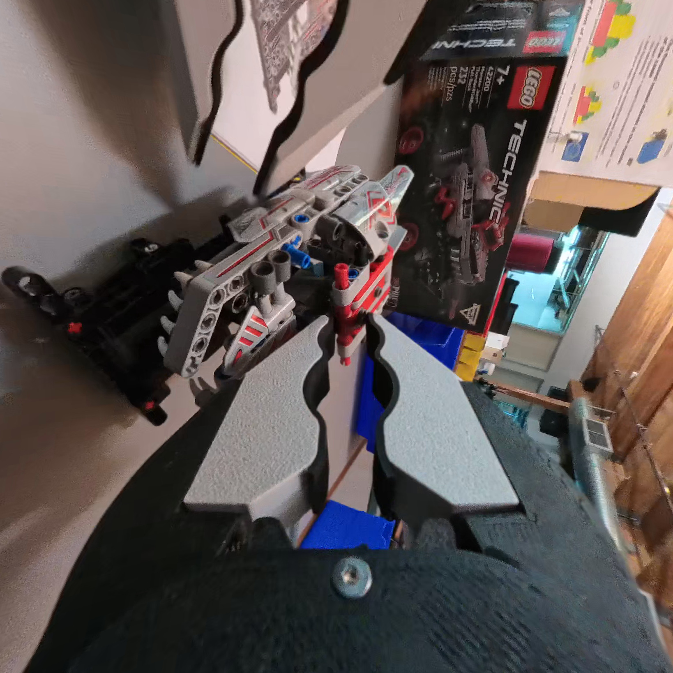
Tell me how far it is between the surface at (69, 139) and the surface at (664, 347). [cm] 642.9 centimetres
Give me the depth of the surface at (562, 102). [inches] 14.9 inches
